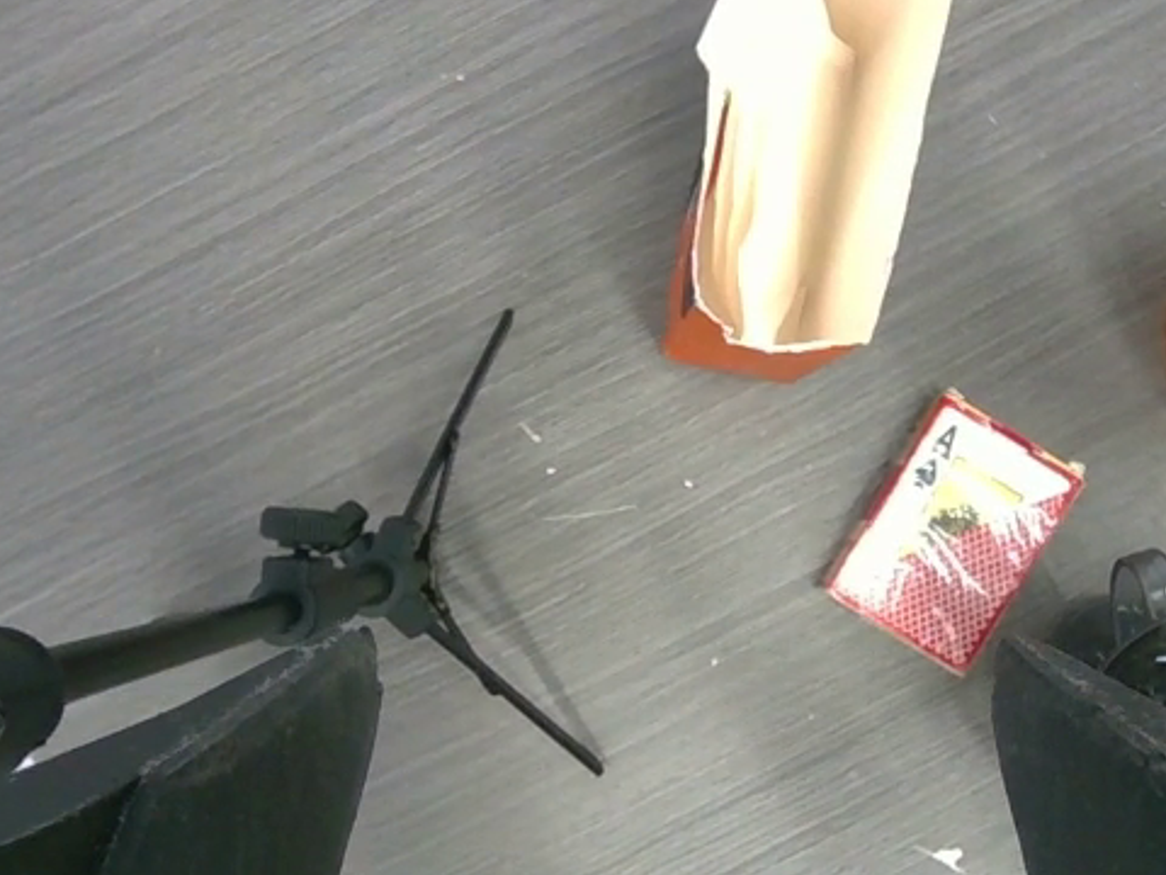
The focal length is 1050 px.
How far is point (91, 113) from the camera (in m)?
0.419
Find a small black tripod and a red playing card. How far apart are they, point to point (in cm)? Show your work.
Small black tripod: at (375, 582), depth ≈ 35.0 cm
Red playing card: at (953, 528), depth ≈ 41.1 cm
Difference across the image ≈ 20.8 cm
Depth difference = 41.1 − 35.0 = 6.1 cm
Distance = √(difference across the image² + depth difference²) = √(20.8² + 6.1²) = 21.7 cm
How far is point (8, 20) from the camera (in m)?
0.417
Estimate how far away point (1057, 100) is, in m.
0.426
